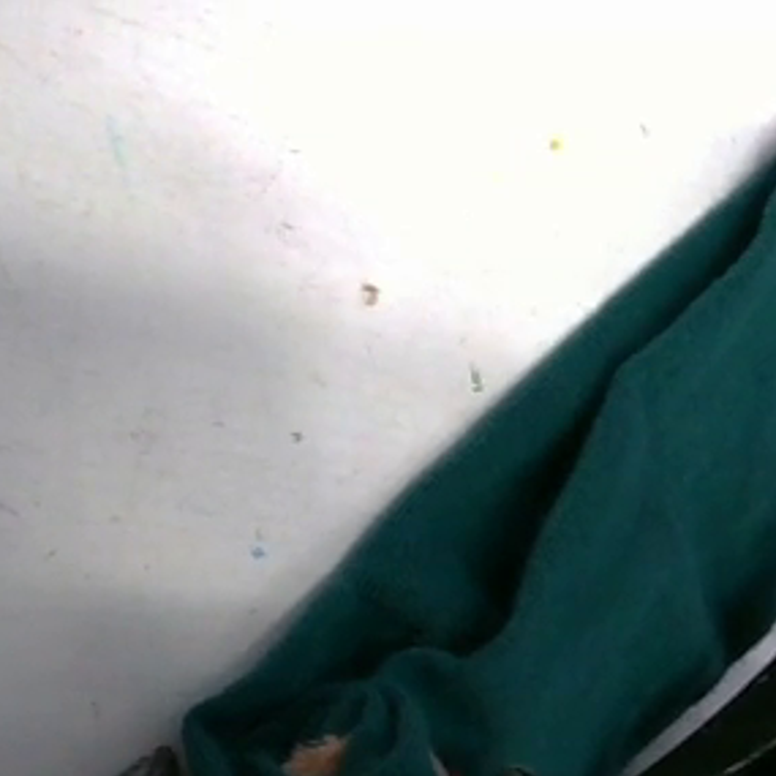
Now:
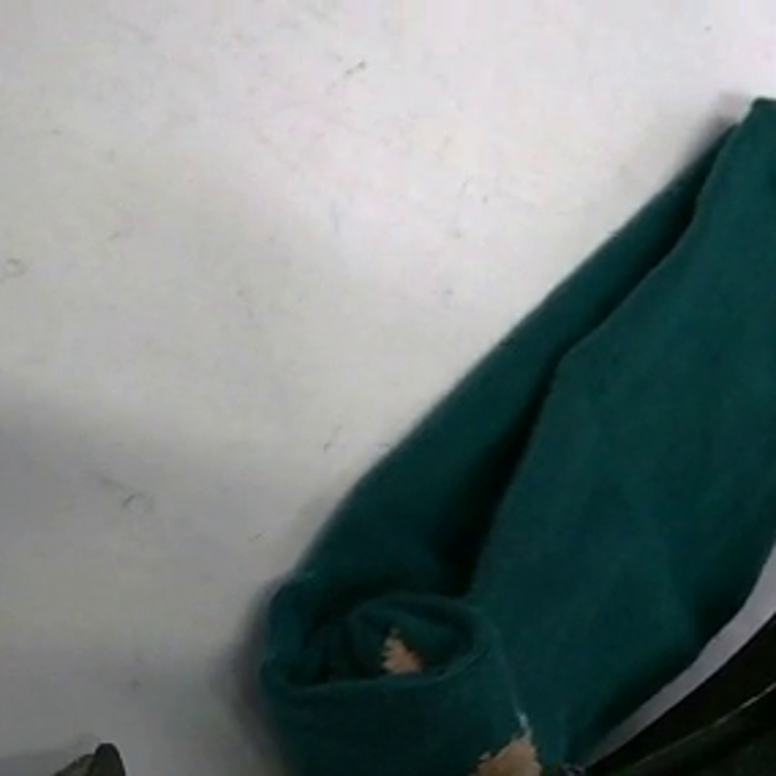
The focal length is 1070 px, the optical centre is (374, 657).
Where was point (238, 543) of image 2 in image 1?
[26, 566]
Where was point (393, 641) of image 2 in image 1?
moved
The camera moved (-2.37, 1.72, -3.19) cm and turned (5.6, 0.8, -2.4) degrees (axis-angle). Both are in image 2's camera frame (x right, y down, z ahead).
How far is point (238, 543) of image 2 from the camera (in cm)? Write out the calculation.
In image 1: (26, 566)
Lens distortion: small
Corrected for the turn = (26, 566) rotated by (-5.6, -0.8, 2.4) degrees = (13, 656)
Shift in x = 13 - 238 = -225 px
Pixels from centre = 13 - 374 = -361 px
Depth = (focal length * move right - pixels from centre * move ahead) / shift = (1070 * (-2.37) - (-361) * (-3.19)) / (-225) = (-2535.9 - 1151.59) / (-225) = -3687.49 / (-225) = 16.4 cm
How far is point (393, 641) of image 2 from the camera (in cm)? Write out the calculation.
In image 1: it moved, so can't triangulate
Depth: about 16.5 cm
